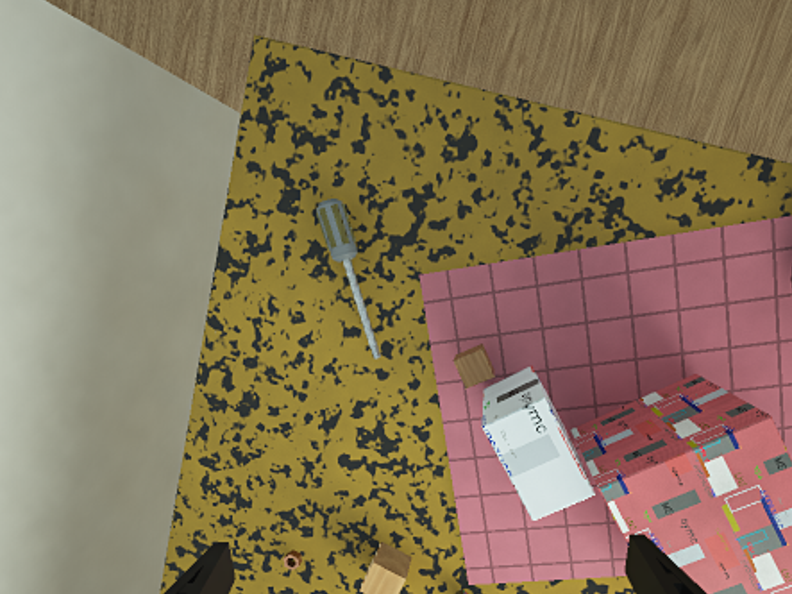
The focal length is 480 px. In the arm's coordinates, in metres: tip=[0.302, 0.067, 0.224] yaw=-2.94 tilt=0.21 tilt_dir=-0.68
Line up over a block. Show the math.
Block: at (474, 365)
Where the gripper would land: (468, 366)
Offset right in the picture ≈ 0.004 m
Offset up in the picture ≈ 0.001 m
Picture right, in the arm's axes = (cos(yaw), sin(yaw)) = (cos(-2.94), sin(-2.94)) = (-0.980, -0.200)
Picture up, in the arm's axes = (-sin(yaw), cos(yaw)) = (0.200, -0.980)
Move = offset right * picture right + offset up * picture up = 0.004 * (-0.980, -0.200) + 0.001 * (0.200, -0.980) = (-0.004, -0.002) m
Goal = tip + move = (0.302, 0.067) + (-0.004, -0.002) = (0.298, 0.065) m
Length of the move = sqrt((-0.004)^2 + (-0.002)^2) = 0.004 m
Lined up already (within 0.02 m)? 0.004 < 0.02, so yes
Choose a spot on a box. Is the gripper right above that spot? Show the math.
Box: at (533, 444)
Where the gripper would land: (468, 366)
Offset right in the picture ≈ 0.040 m
Offset up in the picture ≈ -0.032 m
Picture right, in the arm's axes = (cos(yaw), sin(yaw)) = (cos(-2.94), sin(-2.94)) = (-0.980, -0.200)
Picture up, in the arm's axes = (-sin(yaw), cos(yaw)) = (0.200, -0.980)
Move = offset right * picture right + offset up * picture up = 0.040 * (-0.980, -0.200) + (-0.032) * (0.200, -0.980) = (-0.046, 0.023) m
Goal = tip + move = (0.302, 0.067) + (-0.046, 0.023) = (0.256, 0.090) m
Length of the move = sqrt((-0.046)^2 + 0.023^2) = 0.051 m
Lined up (within 0.02 m)? 0.051 >= 0.02, so no
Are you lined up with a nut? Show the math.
Nut: at (292, 564)
Where the gripper would land: (468, 366)
Offset right in the picture ≈ -0.151 m
Offset up in the picture ≈ -0.178 m
Picture right, in the arm's axes = (cos(yaw), sin(yaw)) = (cos(-2.94), sin(-2.94)) = (-0.980, -0.200)
Picture up, in the arm's axes = (-sin(yaw), cos(yaw)) = (0.200, -0.980)
Move = offset right * picture right + offset up * picture up = -0.151 * (-0.980, -0.200) + (-0.178) * (0.200, -0.980) = (0.112, 0.205) m
Goal = tip + move = (0.302, 0.067) + (0.112, 0.205) = (0.414, 0.272) m
Length of the move = sqrt(0.112^2 + 0.205^2) = 0.234 m
Lined up (within 0.02 m)? 0.234 >= 0.02, so no
